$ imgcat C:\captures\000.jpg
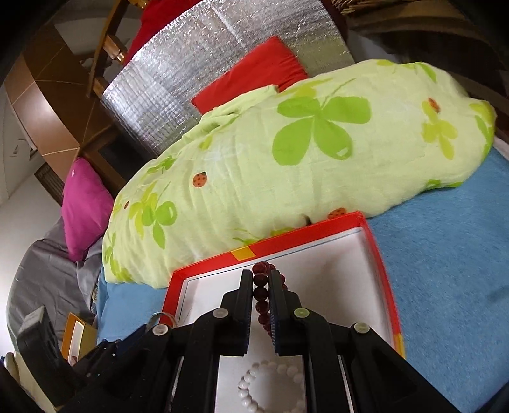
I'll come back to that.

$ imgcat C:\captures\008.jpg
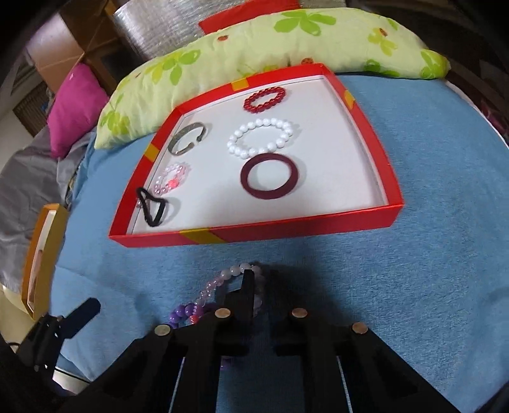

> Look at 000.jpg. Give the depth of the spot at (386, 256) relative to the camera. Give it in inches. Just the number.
6.1
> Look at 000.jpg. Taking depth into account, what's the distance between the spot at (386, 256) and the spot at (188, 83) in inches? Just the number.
32.2
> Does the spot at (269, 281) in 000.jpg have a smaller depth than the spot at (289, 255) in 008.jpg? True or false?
True.
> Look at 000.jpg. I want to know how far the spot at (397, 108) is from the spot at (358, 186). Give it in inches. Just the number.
3.7
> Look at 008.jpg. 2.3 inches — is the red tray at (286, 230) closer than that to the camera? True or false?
False.
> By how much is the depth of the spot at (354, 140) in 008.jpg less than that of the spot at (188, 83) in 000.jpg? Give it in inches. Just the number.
16.6
